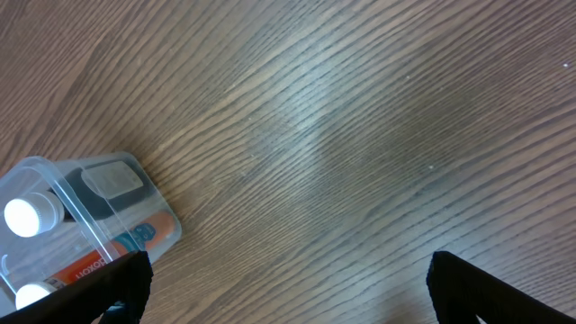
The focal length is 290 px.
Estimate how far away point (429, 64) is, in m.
0.23
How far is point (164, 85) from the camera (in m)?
0.28
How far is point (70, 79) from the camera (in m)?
0.31
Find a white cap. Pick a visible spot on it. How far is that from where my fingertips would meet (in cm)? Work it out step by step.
Where the fingertips would meet: pixel (284, 268), depth ≈ 9.5 cm
White cap: pixel (34, 211), depth ≈ 20.5 cm
Forward = object depth - fingertip depth = 20.5 - 9.5 = 11.0 cm
Right of the fingertips ≈ -17.8 cm
Down from the fingertips ≈ 0.1 cm
Total distance = √(forward² + right² + down²) = √(11.0² + (-17.8)² + 0.1²) = 20.9 cm
